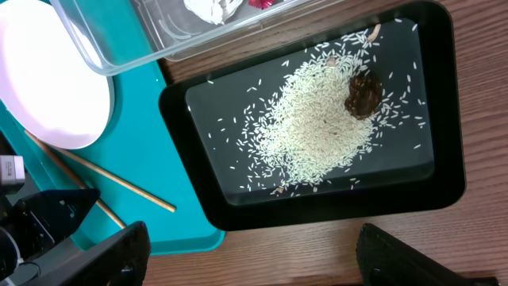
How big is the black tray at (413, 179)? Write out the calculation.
Real size ≈ 27.7 cm
Opposite edges: (193, 183), (457, 94)
Apparent size = √((457 - 193)² + (183 - 94)²) = 279 px
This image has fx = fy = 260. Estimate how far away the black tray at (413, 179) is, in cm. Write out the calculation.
Depth = focal length × real size / apparent size = 260 × 27.7 / 279 = 25.8 cm
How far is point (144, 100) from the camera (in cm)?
32.7
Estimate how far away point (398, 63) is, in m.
0.241
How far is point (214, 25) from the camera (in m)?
0.269
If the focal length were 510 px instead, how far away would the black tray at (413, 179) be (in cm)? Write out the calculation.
Depth = focal length × real size / apparent size = 510 × 27.7 / 279 = 50.6 cm
